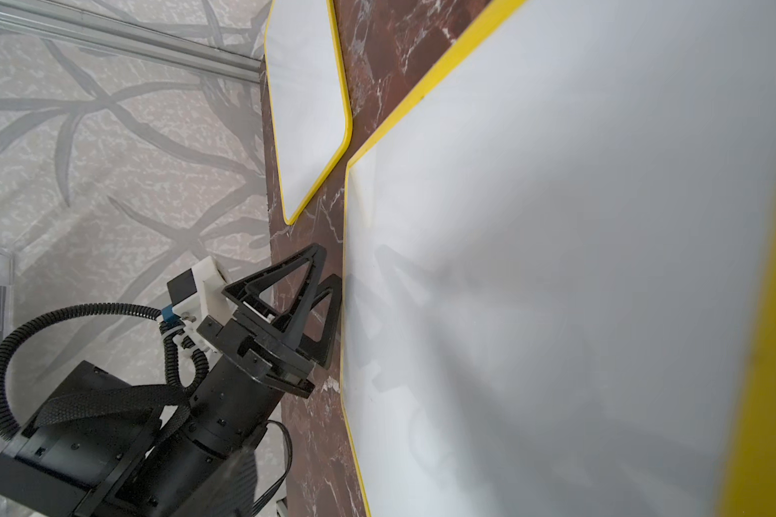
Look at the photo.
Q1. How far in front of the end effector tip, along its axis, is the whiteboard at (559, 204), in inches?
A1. ~3.0 inches

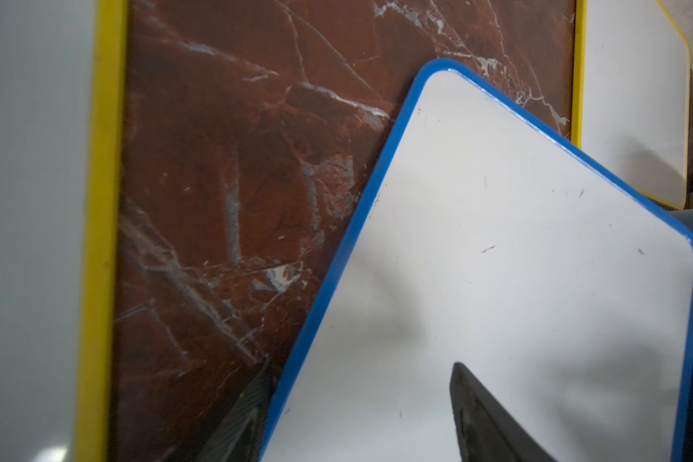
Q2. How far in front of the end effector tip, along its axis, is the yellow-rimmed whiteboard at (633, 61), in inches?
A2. ~9.5 inches

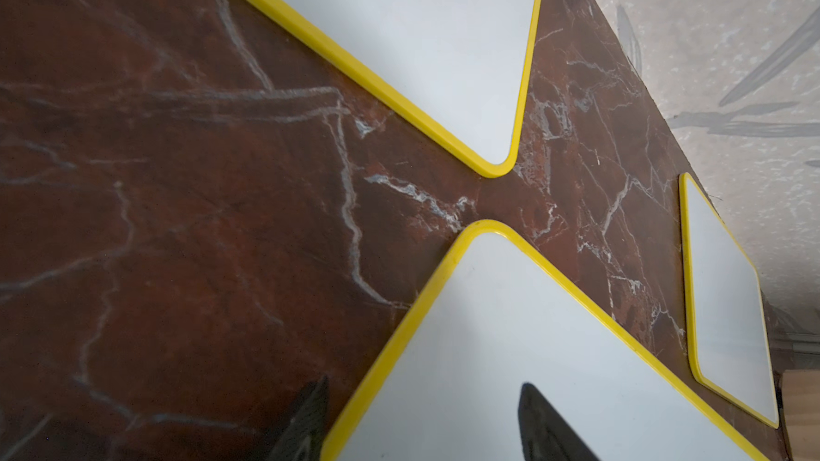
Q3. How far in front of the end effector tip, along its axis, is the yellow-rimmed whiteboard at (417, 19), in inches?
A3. ~4.3 inches

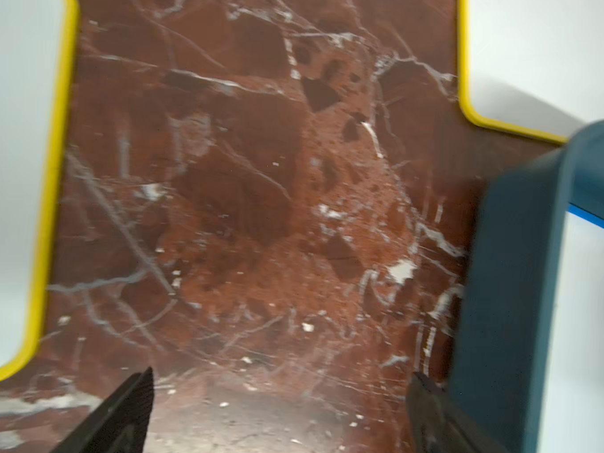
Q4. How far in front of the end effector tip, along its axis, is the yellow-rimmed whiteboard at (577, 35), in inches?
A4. ~10.2 inches

